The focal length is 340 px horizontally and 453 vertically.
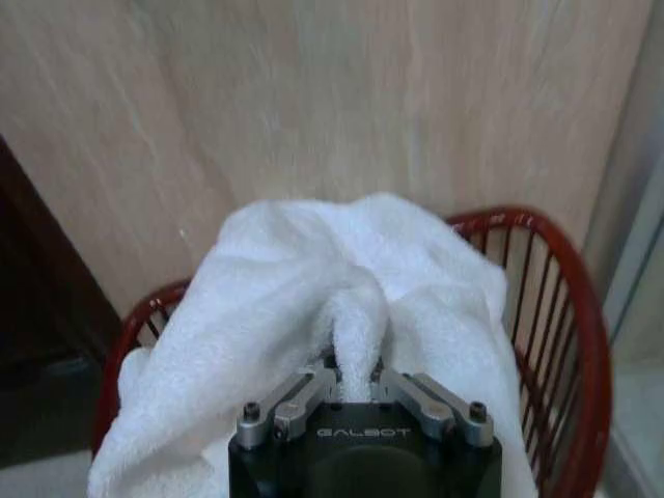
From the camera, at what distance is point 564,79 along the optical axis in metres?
0.251

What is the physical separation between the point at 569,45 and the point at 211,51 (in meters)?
0.256

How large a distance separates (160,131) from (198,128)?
0.030 meters

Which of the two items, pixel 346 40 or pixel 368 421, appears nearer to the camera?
pixel 368 421

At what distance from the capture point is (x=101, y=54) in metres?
0.234

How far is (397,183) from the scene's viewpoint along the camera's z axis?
0.291 m

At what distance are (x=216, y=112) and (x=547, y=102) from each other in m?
0.256

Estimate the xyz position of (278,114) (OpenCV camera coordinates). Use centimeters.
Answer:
(-4.4, -8.1, 25.9)

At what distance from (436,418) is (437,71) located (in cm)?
19.6

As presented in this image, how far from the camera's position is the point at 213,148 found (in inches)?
10.61

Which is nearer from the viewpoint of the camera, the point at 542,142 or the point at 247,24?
the point at 247,24

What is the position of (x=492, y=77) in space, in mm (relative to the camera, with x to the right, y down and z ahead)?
(118, -101, 251)

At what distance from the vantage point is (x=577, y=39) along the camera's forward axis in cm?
23.9

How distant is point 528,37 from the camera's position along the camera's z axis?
0.238 metres

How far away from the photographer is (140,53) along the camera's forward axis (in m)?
0.234

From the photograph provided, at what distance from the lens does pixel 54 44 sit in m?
0.229

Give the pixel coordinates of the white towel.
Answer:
(312, 300)

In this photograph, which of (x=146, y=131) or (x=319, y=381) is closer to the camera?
(x=319, y=381)
